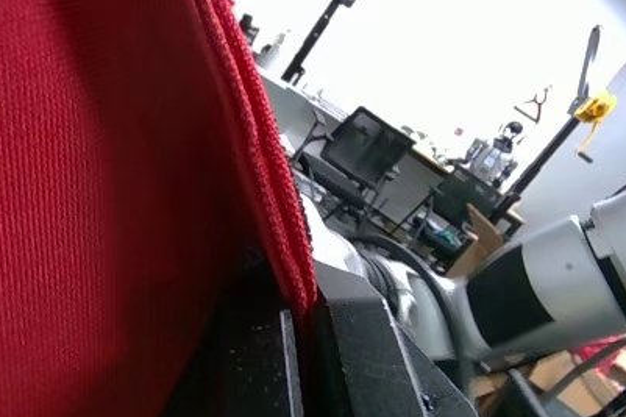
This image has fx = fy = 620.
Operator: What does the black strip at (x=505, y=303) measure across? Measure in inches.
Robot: 1.3 in.
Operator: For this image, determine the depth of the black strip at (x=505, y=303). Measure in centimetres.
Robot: 32.8 cm.
